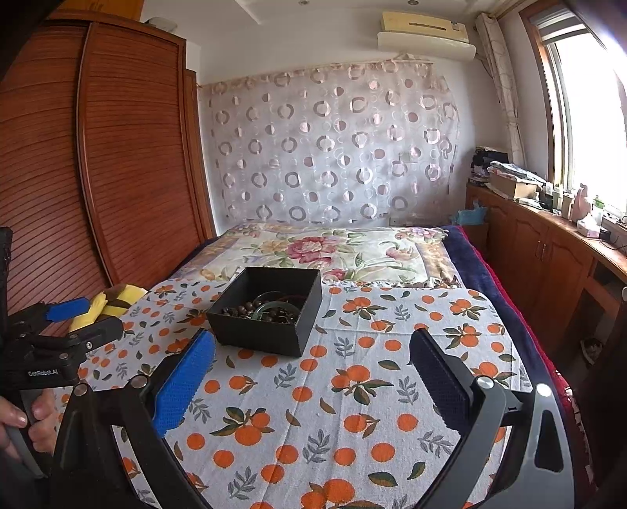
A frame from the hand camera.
What's the z-distance of the spot at pixel [340, 467] from the camera?
A. 42 cm B. 70 cm C. 15 cm D. 26 cm
Answer: C
How far is the spot at pixel [218, 232] from where the picture was taken?
A. 424 cm B. 243 cm C. 741 cm
Answer: B
I'd like to know which is nearer the camera: the spot at pixel [375, 100] or the spot at pixel [194, 186].
A. the spot at pixel [194, 186] B. the spot at pixel [375, 100]
Answer: A
What's the depth of the spot at pixel [477, 224] in this frame?
A. 102 cm B. 151 cm
Answer: B
Depth reading at the spot at pixel [505, 318]?
A. 61 cm B. 103 cm
Answer: A
How far is the spot at pixel [486, 100] from where the picture was taken?
A. 33 cm B. 137 cm C. 68 cm D. 278 cm
Answer: B
How far is the spot at pixel [486, 100] located from the spot at pixel [477, 224]?
A. 59 cm B. 125 cm
Answer: B
How far is it from the spot at pixel [218, 232] over to the spot at pixel [375, 100]?
A. 318 cm B. 201 cm C. 80 cm D. 127 cm
Answer: B
